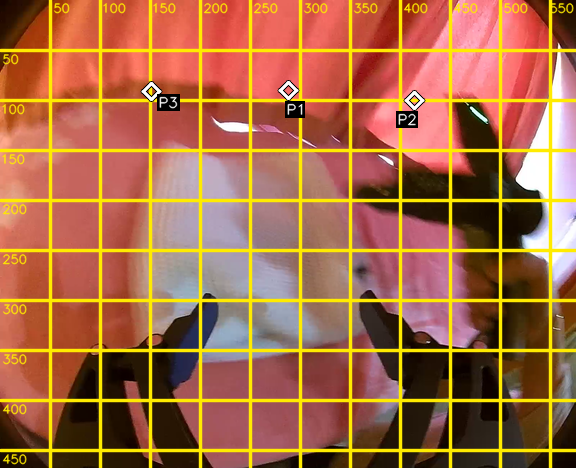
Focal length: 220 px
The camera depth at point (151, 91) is 14.5 inches.
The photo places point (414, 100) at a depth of 19.4 inches.
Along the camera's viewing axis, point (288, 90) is 16.9 inches out.
